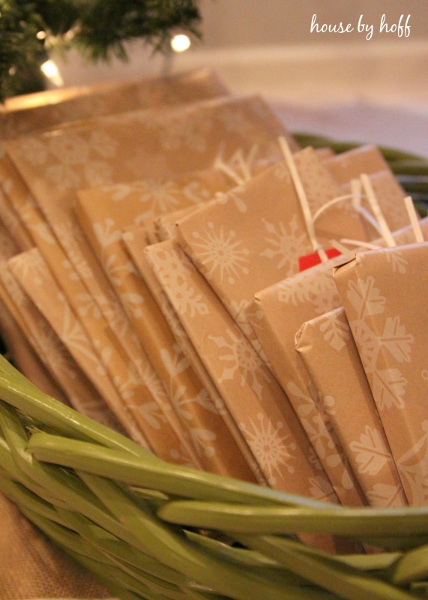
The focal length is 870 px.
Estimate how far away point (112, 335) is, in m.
0.567
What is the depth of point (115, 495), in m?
0.408
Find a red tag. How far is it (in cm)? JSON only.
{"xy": [315, 259], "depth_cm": 53.6}
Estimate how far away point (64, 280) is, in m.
0.576
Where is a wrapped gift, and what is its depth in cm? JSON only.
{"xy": [349, 404], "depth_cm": 46.3}
